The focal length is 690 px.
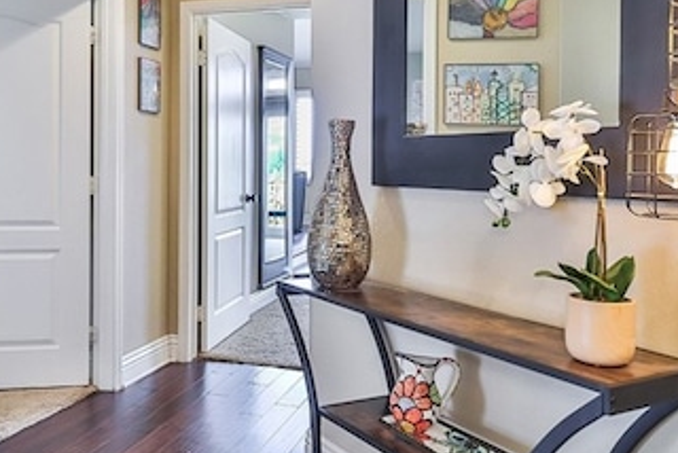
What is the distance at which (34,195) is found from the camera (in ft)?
11.3

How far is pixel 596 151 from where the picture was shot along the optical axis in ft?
5.11

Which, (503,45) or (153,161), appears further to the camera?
(153,161)

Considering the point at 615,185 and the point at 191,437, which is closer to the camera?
the point at 615,185

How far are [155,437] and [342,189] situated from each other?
5.21ft

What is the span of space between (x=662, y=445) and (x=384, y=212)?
1.08 metres

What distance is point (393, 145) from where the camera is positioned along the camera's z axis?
220 centimetres

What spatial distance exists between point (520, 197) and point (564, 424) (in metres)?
0.49

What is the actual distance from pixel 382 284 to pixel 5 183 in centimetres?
220

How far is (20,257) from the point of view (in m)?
3.46

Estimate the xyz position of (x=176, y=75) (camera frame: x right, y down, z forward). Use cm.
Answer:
(-97, -90, 405)

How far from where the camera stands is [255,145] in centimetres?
519

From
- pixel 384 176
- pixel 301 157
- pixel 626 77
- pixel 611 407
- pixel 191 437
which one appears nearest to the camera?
pixel 611 407

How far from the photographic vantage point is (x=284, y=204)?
620cm

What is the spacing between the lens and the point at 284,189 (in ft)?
20.6

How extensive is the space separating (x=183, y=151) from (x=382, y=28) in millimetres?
2131

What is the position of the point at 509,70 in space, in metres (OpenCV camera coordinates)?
(0.43, -0.40, 1.82)

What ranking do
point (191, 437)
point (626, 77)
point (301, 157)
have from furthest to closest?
point (301, 157) > point (191, 437) > point (626, 77)

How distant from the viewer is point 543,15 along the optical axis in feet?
5.66

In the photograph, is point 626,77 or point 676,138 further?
point 626,77

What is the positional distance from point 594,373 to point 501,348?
8.6 inches

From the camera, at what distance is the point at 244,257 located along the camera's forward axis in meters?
5.05

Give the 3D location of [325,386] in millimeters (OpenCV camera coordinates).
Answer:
(-59, 604, 2639)
